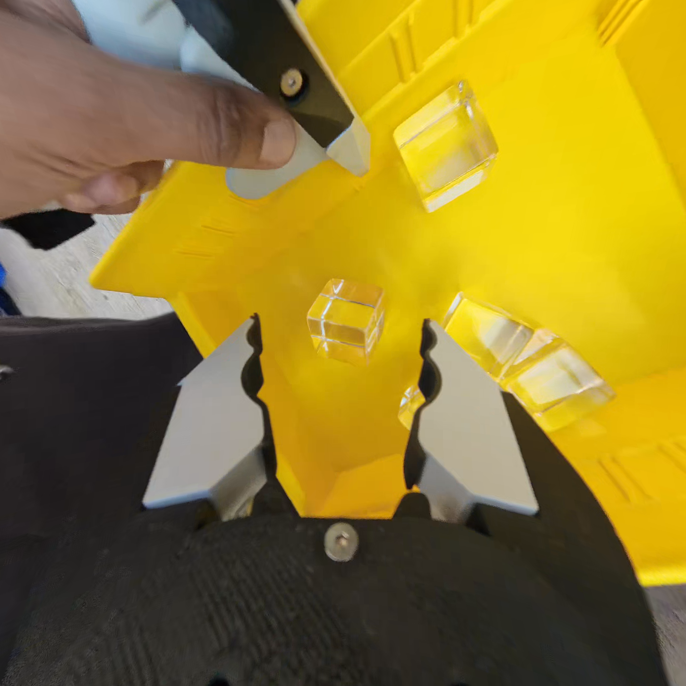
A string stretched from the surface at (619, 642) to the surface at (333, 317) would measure 15.0 cm.
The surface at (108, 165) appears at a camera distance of 7.9 cm.
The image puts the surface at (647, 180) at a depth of 13.9 cm.
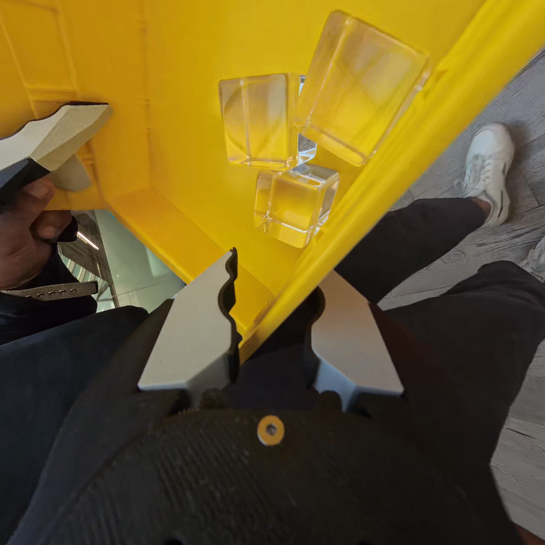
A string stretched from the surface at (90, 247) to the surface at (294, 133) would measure 477.7 cm.
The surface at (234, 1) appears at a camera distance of 13.0 cm.
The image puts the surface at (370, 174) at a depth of 8.5 cm.
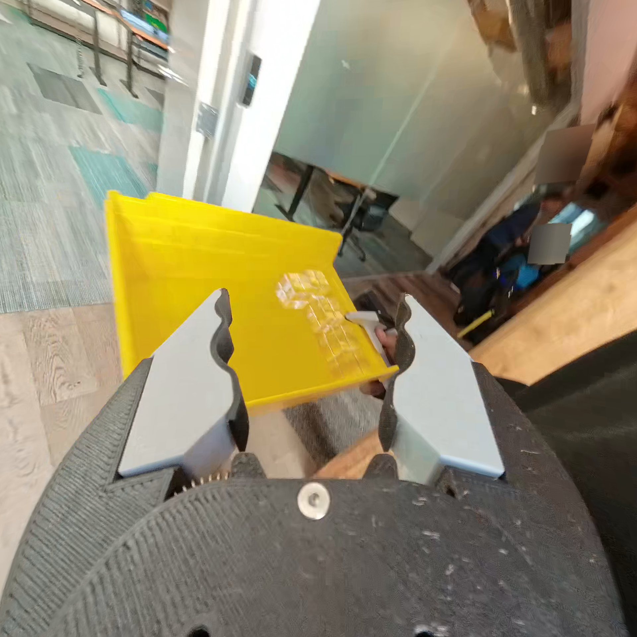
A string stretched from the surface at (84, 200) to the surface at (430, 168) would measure 259.9 cm.
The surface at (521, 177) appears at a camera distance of 357.1 cm.
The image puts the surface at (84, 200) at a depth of 180.5 cm.
